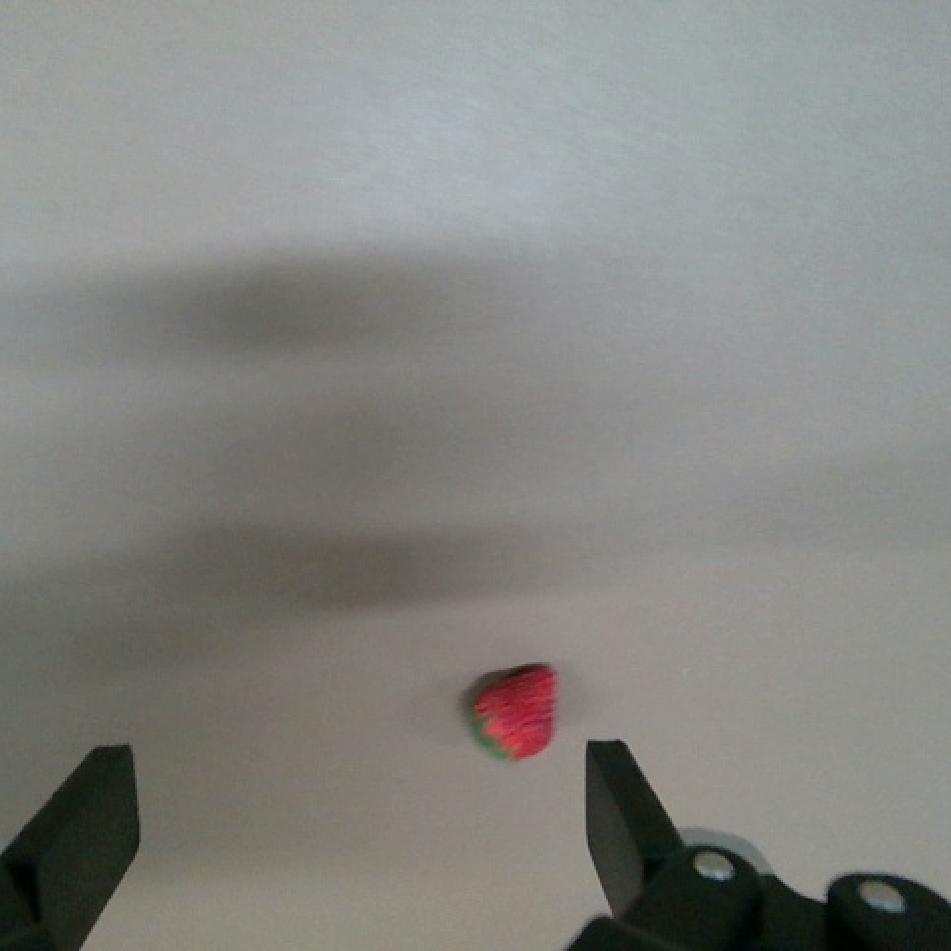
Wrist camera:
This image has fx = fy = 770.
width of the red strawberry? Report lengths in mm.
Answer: About 33 millimeters
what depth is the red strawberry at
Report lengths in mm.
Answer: About 301 millimeters
